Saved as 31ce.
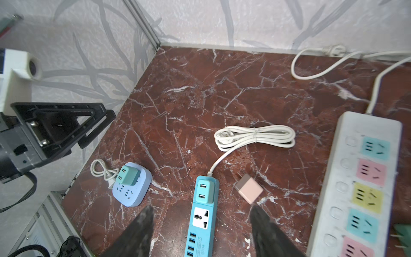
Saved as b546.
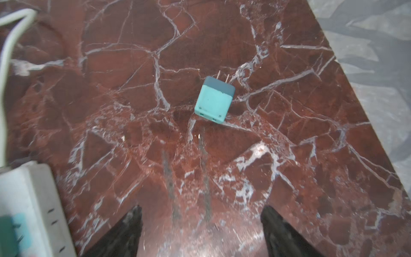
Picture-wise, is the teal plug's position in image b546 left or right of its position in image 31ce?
right
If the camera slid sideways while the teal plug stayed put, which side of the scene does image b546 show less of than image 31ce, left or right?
right
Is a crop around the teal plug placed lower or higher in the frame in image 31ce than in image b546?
lower
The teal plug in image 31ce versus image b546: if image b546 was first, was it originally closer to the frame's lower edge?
no
